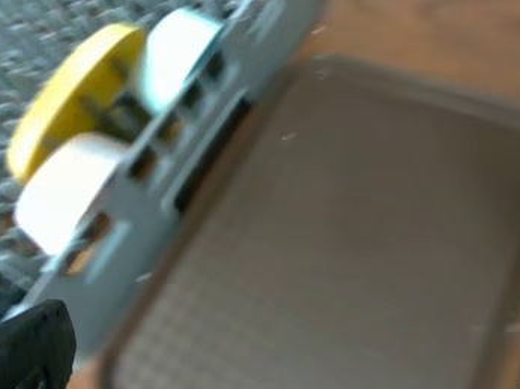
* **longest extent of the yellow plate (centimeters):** 16.4
